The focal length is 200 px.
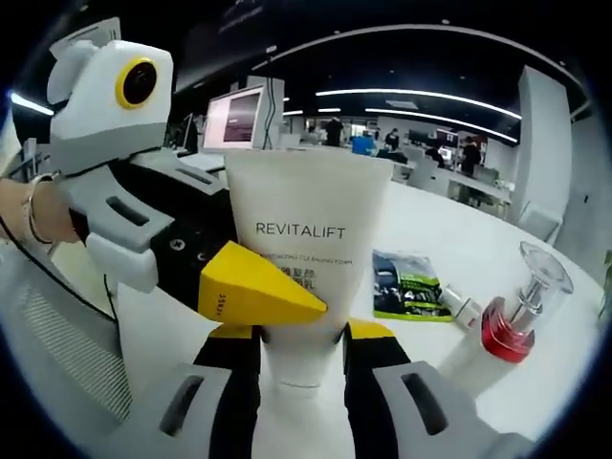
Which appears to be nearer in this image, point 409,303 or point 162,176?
point 162,176

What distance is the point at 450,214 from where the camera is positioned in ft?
1.95

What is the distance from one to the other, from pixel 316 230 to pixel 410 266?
315mm

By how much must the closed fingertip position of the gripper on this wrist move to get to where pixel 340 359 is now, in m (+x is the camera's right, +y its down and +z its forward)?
(0.027, 0.076, 0.046)

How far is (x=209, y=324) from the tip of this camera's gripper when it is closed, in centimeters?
15.4

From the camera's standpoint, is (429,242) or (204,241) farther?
(429,242)

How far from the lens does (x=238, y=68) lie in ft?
1.44

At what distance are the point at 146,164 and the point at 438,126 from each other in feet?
18.80

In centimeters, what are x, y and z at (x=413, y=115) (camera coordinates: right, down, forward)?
(285.4, -296.5, 403.5)

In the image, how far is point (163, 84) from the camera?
0.07m

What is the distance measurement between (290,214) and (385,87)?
5.35 m

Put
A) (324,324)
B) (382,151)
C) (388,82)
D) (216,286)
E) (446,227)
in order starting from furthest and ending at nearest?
(388,82) > (382,151) > (446,227) > (324,324) > (216,286)

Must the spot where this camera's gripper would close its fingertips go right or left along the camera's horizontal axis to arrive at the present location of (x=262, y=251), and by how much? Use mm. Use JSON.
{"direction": "left", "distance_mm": 26}

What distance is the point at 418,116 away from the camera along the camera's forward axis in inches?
156.76

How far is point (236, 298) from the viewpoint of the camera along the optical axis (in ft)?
0.20

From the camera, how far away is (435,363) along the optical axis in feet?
0.49

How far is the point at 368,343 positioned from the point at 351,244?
0.05 metres

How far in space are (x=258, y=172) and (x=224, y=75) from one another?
68.4 centimetres

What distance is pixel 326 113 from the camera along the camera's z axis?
4.63 metres

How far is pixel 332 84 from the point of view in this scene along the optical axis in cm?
415.6

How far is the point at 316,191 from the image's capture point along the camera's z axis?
0.07 m

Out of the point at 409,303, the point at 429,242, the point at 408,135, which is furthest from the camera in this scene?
the point at 408,135

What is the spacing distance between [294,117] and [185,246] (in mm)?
5573

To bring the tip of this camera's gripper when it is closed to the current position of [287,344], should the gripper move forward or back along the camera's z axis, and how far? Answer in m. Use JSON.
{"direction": "back", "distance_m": 0.034}

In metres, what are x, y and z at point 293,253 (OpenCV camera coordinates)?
(-0.004, 0.009, 0.074)

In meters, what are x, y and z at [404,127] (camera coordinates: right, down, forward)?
(2.619, -2.656, 4.289)

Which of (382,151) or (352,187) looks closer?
(352,187)
